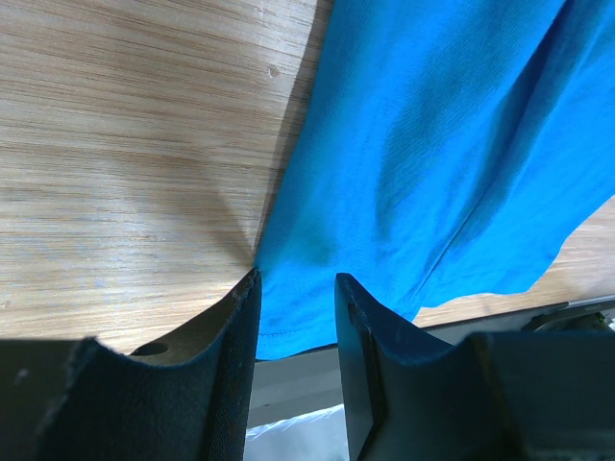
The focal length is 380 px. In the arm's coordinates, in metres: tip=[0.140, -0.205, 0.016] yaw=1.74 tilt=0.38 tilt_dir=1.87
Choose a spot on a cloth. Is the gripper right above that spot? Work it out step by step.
Cloth: pixel (454, 154)
Going straight down, the gripper lands at: (295, 269)
Offset right in the picture ≈ 0.060 m
Offset up in the picture ≈ 0.043 m
Picture right, in the arm's axes = (cos(yaw), sin(yaw)) = (cos(1.74), sin(1.74)) = (-0.168, 0.986)
Picture up, in the arm's axes = (-sin(yaw), cos(yaw)) = (-0.986, -0.168)
Move = offset right × picture right + offset up × picture up = 0.060 × (-0.168, 0.986) + 0.043 × (-0.986, -0.168) = (-0.052, 0.052) m
Goal = tip + move = (0.140, -0.205) + (-0.052, 0.052) = (0.088, -0.153) m
Distance to move = √((-0.052)² + 0.052²) = 0.074 m
Lined up (within 0.02 m)? 0.074 ≥ 0.02, so no
